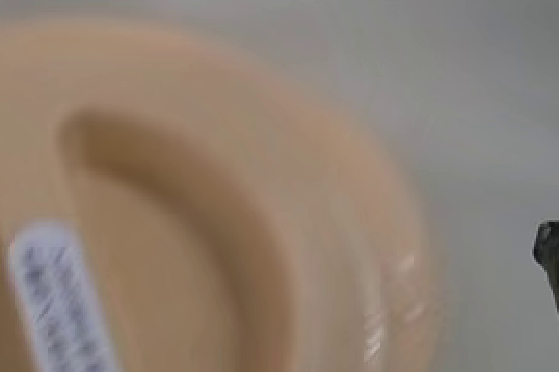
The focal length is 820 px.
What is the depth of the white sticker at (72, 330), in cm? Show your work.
True size ≈ 1.3 cm
Edges: (32, 343), (104, 321)
Size in the image = √((104 − 32)² + (343 − 321)²) = 75 px
Distance from the camera = focal length × true size / size in the image = 820 × 1.3 / 75 = 14.2 cm
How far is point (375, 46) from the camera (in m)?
0.196
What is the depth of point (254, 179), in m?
0.160
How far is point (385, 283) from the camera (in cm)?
15.7
